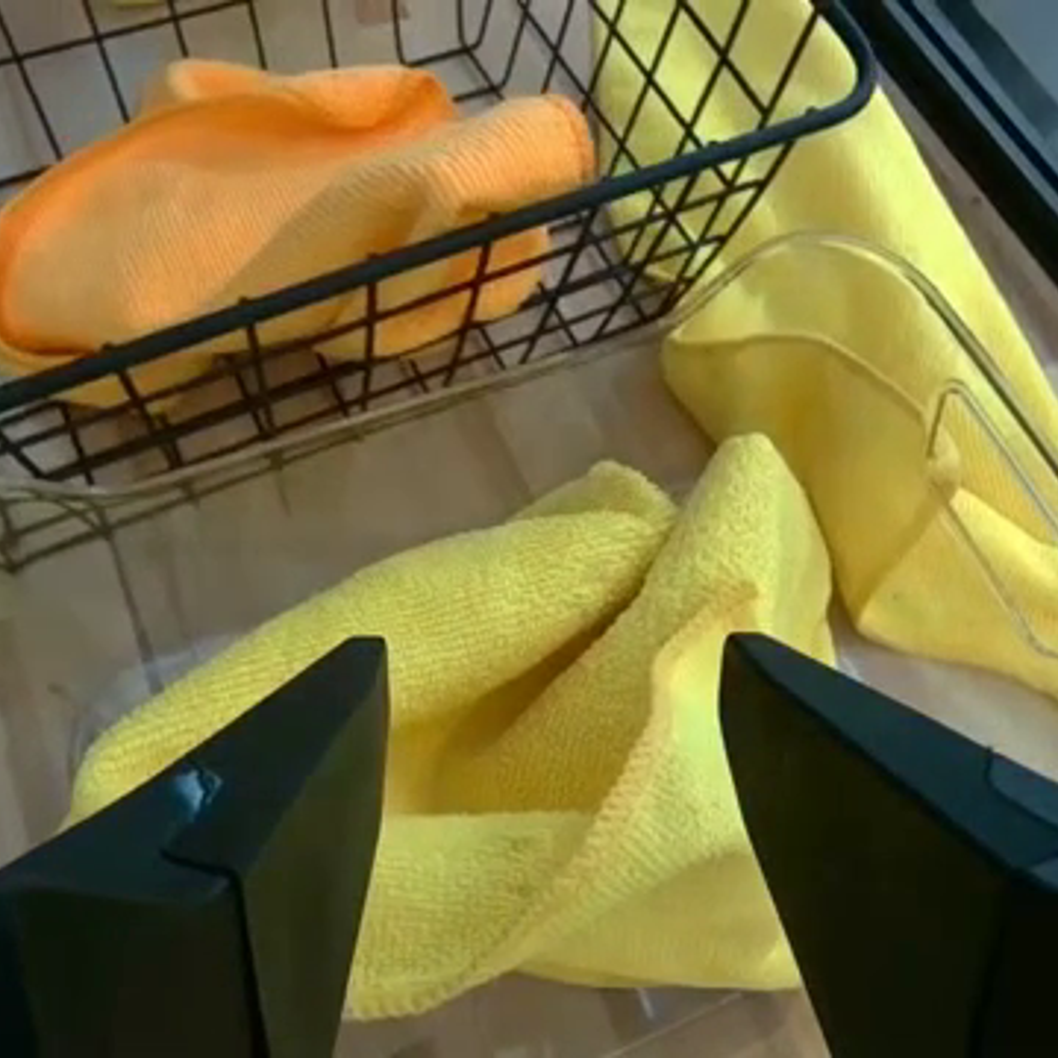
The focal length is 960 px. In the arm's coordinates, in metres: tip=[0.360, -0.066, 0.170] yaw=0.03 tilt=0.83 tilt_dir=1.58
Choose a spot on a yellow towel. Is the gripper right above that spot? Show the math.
Yellow towel: pixel (524, 706)
Spot straight below the gripper: (533, 826)
Offset right in the picture ≈ -0.001 m
Offset up in the picture ≈ 0.029 m
Picture right, in the arm's axes = (cos(yaw), sin(yaw)) = (cos(0.03), sin(0.03)) = (1.000, 0.030)
Picture up, in the arm's axes = (-sin(yaw), cos(yaw)) = (-0.030, 1.000)
Move = offset right * picture right + offset up * picture up = -0.001 * (1.000, 0.030) + 0.029 * (-0.030, 1.000) = (-0.002, 0.029) m
Goal = tip + move = (0.360, -0.066) + (-0.002, 0.029) = (0.358, -0.037) m
Distance to move = sqrt((-0.002)^2 + 0.029^2) = 0.029 m
Lined up (within 0.02 m)? 0.029 >= 0.02, so no
